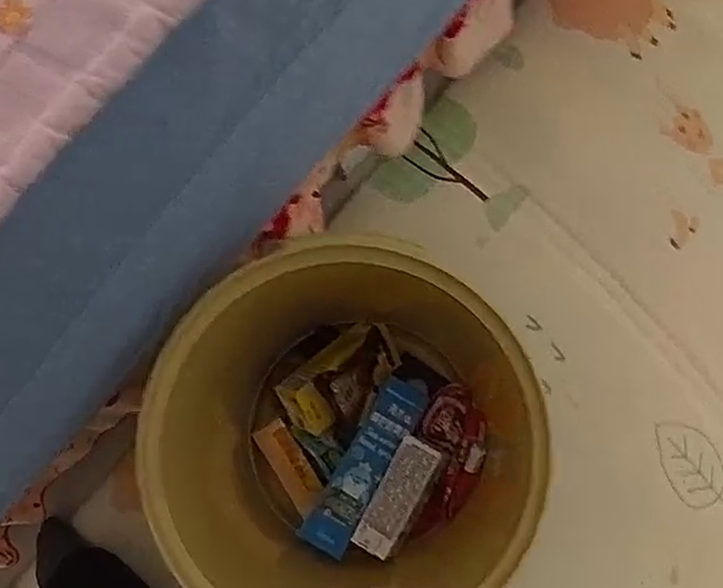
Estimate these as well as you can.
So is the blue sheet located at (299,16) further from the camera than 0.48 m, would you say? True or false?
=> False
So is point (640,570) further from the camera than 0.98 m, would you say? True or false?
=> False
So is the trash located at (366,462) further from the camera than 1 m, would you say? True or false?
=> False
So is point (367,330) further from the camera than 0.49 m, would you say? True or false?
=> True
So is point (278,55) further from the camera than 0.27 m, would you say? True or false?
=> True
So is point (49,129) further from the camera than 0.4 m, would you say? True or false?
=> False
